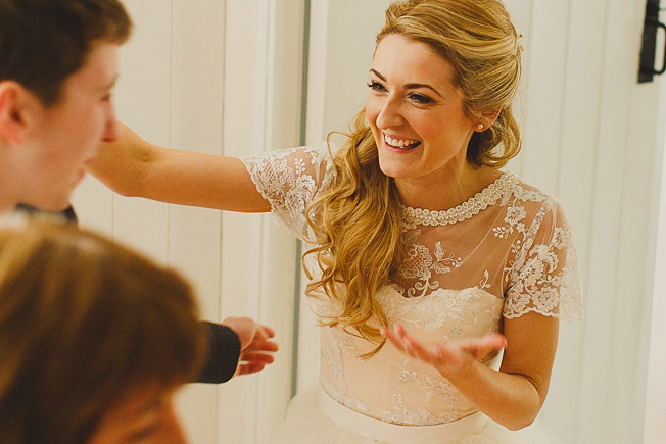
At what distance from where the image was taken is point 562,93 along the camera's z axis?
2.19m

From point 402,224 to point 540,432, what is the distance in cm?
61

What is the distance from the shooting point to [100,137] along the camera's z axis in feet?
3.10

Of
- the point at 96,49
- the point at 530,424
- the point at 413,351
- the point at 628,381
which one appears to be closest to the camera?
the point at 96,49

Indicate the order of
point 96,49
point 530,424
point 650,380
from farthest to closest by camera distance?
point 530,424 > point 650,380 > point 96,49

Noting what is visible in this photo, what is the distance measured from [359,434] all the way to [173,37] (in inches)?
38.7

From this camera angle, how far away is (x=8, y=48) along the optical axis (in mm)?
840

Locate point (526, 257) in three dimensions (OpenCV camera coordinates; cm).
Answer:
(37, 7, 157)

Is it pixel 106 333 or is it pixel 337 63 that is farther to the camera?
pixel 337 63

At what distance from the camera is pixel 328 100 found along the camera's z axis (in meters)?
2.09

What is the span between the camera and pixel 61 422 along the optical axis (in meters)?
0.62

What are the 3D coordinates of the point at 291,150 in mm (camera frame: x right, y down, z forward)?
(-81, -144, 1696)

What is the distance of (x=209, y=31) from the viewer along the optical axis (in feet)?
6.61

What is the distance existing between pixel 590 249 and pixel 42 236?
1902 millimetres

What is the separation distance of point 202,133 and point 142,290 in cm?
145

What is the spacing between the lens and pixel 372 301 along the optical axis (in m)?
1.58

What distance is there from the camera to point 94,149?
0.95m

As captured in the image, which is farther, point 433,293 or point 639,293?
point 639,293

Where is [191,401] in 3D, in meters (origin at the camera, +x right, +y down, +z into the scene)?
(-0.34, 0.44, 2.18)

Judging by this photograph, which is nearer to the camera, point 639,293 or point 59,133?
point 59,133

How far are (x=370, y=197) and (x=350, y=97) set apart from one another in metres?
0.61

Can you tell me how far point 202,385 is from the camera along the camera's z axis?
2.21 m

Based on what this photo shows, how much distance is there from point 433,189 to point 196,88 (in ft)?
2.31
